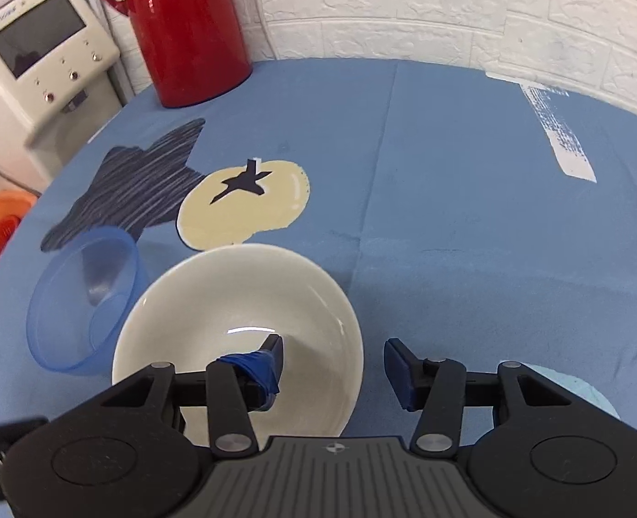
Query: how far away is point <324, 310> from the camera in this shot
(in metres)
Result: 0.133 m
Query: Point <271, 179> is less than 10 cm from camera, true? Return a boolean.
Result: False
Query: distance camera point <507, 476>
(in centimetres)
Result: 4.3 cm
